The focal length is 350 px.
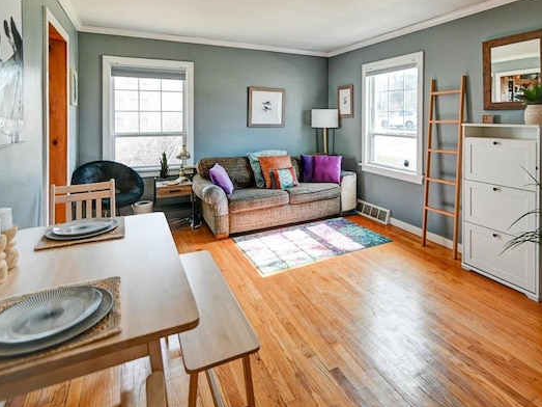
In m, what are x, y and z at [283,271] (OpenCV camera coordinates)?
(0.12, 0.62, 3.27)

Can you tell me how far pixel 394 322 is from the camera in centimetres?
239

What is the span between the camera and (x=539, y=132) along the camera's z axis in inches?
96.6

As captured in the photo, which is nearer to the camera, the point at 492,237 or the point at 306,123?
the point at 492,237

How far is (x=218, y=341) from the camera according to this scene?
1.42m

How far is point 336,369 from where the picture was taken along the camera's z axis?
1.95 meters

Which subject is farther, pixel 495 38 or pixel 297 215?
pixel 297 215

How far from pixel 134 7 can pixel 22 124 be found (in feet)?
6.44

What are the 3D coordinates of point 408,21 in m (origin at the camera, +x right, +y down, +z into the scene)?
(1.49, -1.96, 3.70)

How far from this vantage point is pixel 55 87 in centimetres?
350

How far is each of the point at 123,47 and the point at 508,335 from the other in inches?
192

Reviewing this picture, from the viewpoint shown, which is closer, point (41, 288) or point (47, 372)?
point (47, 372)

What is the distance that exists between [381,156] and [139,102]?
328 centimetres

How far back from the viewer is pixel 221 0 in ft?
10.6

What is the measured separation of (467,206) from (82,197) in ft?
10.2

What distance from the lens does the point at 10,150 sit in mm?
2032

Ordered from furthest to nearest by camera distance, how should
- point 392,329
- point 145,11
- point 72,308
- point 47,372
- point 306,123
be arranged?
1. point 306,123
2. point 145,11
3. point 392,329
4. point 72,308
5. point 47,372

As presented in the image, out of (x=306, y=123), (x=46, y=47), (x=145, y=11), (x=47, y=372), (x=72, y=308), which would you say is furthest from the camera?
(x=306, y=123)

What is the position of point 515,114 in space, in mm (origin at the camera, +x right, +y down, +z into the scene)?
(2124, -769, 2928)

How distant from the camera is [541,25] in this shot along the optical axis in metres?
2.68

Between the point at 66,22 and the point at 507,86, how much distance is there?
419cm

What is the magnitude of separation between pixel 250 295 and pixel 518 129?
8.73ft

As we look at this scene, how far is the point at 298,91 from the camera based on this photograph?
5.49 m
